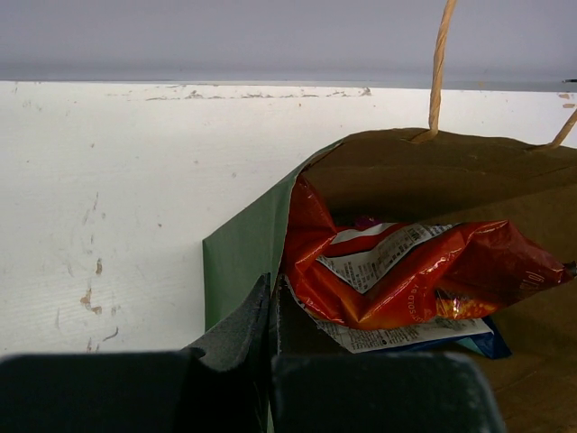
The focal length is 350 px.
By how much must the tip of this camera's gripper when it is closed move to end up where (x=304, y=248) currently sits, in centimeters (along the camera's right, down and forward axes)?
(1.3, -1.1, 1.7)

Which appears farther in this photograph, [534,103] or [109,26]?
[534,103]

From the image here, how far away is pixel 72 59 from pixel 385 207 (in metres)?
0.358

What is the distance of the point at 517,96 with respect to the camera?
0.574 meters

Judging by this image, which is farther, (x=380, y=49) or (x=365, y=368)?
(x=380, y=49)

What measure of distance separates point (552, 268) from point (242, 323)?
0.578 feet

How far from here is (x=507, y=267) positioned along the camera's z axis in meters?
0.188

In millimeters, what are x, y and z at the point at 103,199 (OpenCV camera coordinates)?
(-194, -20, 354)

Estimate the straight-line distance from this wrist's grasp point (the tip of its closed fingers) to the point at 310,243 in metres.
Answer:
0.028

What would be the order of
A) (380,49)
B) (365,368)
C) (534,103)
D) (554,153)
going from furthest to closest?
1. (534,103)
2. (380,49)
3. (554,153)
4. (365,368)

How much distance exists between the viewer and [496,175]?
21.5cm

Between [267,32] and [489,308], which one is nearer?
[489,308]

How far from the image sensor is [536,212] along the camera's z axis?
0.238m

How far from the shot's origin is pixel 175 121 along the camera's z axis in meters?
0.395

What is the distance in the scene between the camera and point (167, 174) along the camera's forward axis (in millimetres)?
379

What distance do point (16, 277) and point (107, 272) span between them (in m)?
0.076

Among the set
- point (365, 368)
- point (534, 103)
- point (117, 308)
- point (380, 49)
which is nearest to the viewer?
point (365, 368)

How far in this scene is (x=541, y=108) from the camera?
58.4 centimetres

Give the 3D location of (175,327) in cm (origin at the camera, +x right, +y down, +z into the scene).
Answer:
(-11.8, 10.7, 34.7)

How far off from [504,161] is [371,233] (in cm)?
8.3

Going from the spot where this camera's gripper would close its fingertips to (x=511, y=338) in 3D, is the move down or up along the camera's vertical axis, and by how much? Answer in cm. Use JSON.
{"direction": "down", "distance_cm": 5.8}

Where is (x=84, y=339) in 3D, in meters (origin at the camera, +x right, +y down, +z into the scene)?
(-0.195, 0.111, 0.322)

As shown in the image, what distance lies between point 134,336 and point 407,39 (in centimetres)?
46.0

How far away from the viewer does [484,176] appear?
21.6 cm

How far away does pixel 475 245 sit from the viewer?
18.7cm

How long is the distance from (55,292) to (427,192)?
33.7cm

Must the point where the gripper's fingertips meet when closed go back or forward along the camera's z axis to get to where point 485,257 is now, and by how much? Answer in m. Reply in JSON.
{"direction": "forward", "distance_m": 0.040}
